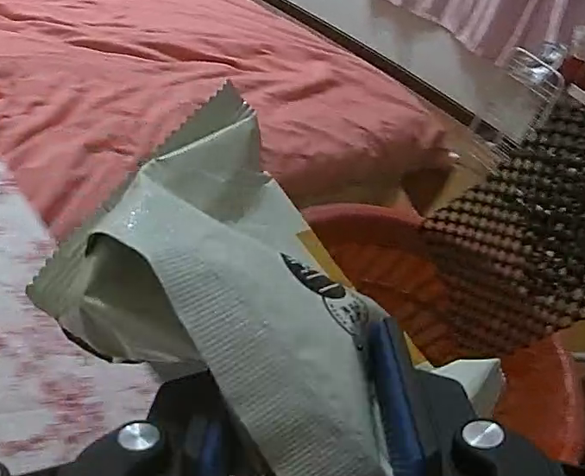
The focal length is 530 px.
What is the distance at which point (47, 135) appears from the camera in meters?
0.77

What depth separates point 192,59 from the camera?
1137mm

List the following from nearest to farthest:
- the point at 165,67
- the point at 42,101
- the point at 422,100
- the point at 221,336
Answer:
the point at 221,336
the point at 42,101
the point at 165,67
the point at 422,100

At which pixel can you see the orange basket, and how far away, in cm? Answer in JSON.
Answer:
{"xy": [550, 379], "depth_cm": 36.6}

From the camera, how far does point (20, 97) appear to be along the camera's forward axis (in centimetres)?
83.5

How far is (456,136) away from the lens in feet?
7.51

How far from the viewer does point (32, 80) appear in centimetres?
88.7

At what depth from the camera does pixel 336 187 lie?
3.365 feet

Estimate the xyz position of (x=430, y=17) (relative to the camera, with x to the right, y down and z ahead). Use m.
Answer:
(0.663, -1.056, 2.339)

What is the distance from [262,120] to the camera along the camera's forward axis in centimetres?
96.9

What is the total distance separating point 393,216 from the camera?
433mm

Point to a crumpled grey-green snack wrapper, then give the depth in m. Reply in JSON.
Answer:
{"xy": [229, 276], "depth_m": 0.096}

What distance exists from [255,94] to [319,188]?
0.24 m

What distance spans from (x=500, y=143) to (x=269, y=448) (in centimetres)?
244.6

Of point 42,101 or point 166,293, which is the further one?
point 42,101

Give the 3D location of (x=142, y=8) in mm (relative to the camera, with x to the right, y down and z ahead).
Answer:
(-403, -604, 1278)

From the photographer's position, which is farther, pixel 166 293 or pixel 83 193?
pixel 83 193

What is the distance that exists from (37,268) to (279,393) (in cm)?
24.7
